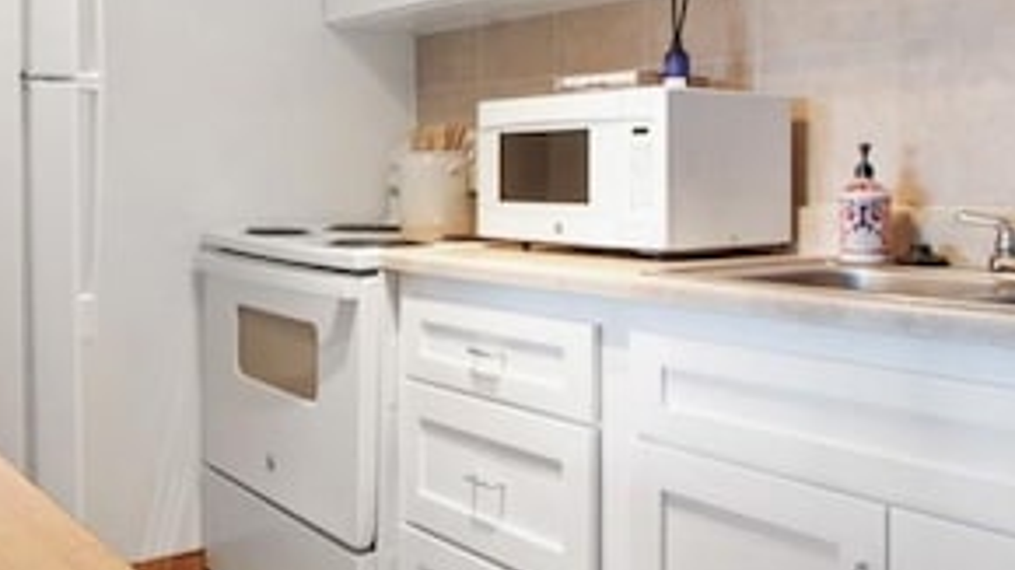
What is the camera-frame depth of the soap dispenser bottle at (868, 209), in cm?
202.0
